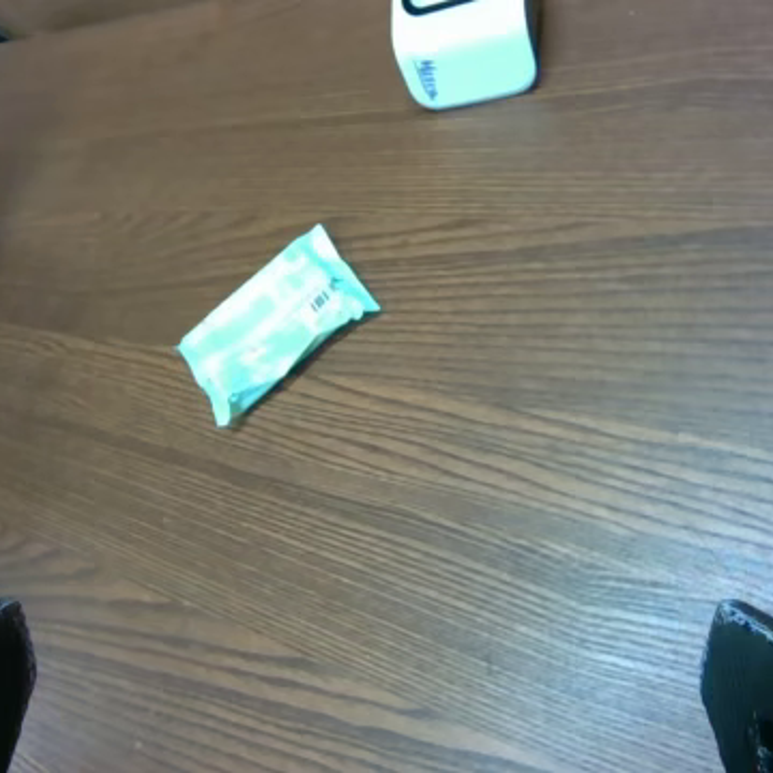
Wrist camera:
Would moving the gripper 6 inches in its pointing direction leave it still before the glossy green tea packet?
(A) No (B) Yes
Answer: B
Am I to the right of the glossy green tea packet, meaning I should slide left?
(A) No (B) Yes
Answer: B
